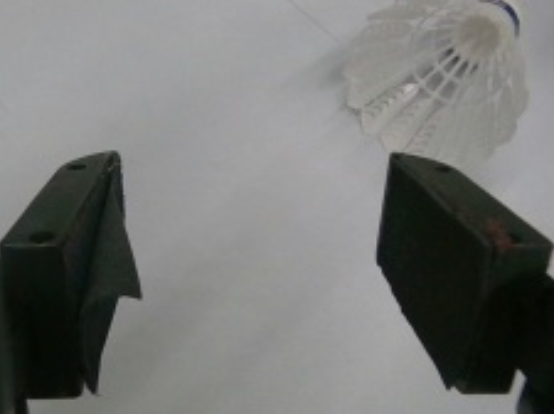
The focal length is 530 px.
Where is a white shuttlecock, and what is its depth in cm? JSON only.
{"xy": [434, 67], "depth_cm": 22.1}
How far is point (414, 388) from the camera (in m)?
0.179
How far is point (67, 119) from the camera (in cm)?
19.3
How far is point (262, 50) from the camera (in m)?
0.215
